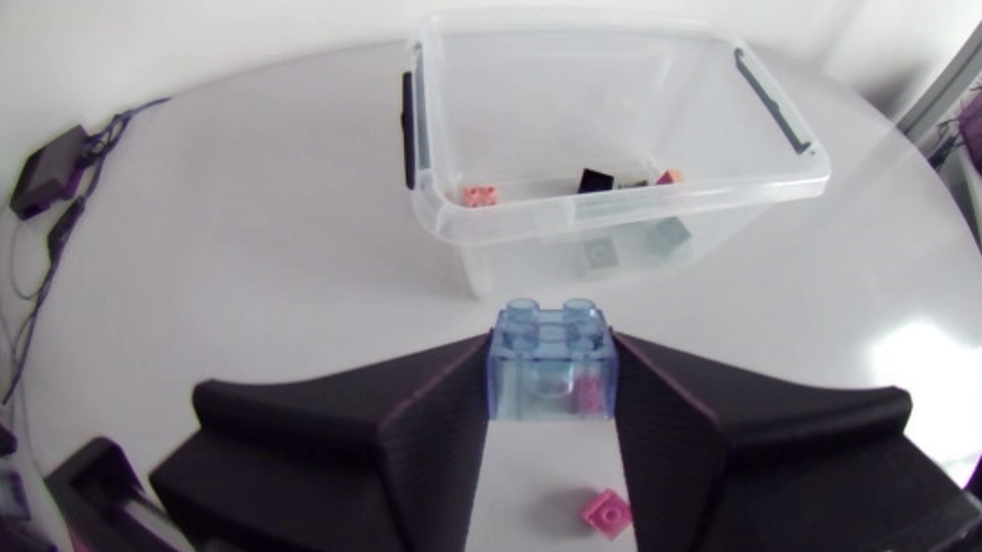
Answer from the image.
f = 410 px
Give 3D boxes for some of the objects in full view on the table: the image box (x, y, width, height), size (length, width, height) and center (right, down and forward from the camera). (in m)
1. clear plastic storage box: [404, 11, 426, 284]; [0.295, 0.191, 0.177]; [0.092, -0.086, 0.310] m

